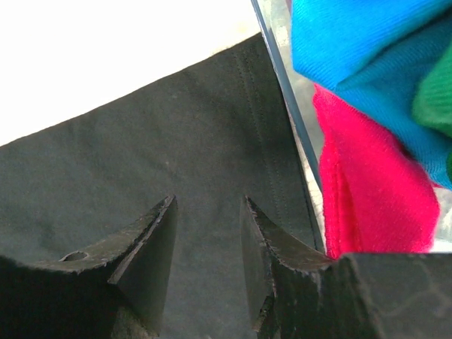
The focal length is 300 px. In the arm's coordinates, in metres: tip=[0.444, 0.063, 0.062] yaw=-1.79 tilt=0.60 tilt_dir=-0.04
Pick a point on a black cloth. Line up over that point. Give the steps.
Black cloth: pixel (204, 136)
Where the gripper would land: (219, 174)
Offset right in the picture ≈ -0.009 m
Offset up in the picture ≈ 0.026 m
Picture right, in the arm's axes = (cos(yaw), sin(yaw)) = (cos(-1.79), sin(-1.79)) = (-0.217, -0.976)
Picture up, in the arm's axes = (-sin(yaw), cos(yaw)) = (0.976, -0.217)
Move = offset right × picture right + offset up × picture up = -0.009 × (-0.217, -0.976) + 0.026 × (0.976, -0.217) = (0.027, 0.003) m
New position = tip + move = (0.444, 0.063) + (0.027, 0.003) = (0.471, 0.066) m
Distance to move = √(0.027² + 0.003²) = 0.027 m
Lined up already (within 0.02 m)? 0.027 ≥ 0.02, so no
